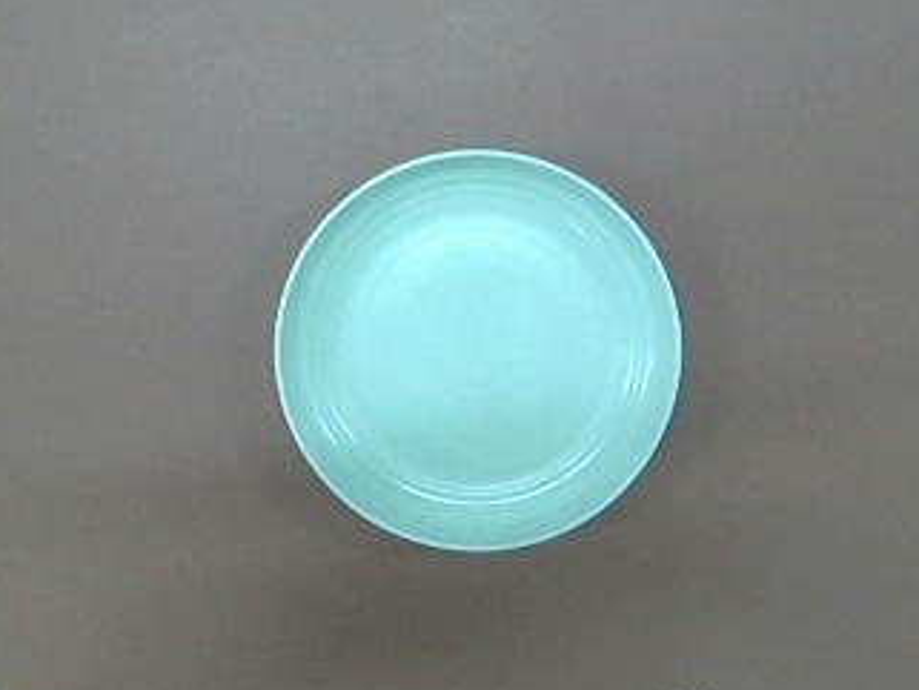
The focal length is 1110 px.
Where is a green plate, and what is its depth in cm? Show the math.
Position in the image: (476, 319)
Opposite edges: (276, 352), (679, 352)
Size in pixels = 679 - 276 = 403 px
Actual size ≈ 19.7 cm
Distance from the camera = focal length × actual size / size in pixels = 1110 × 19.7 / 403 = 54.3 cm
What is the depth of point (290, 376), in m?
0.546
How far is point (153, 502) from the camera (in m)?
0.577
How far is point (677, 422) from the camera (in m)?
0.566
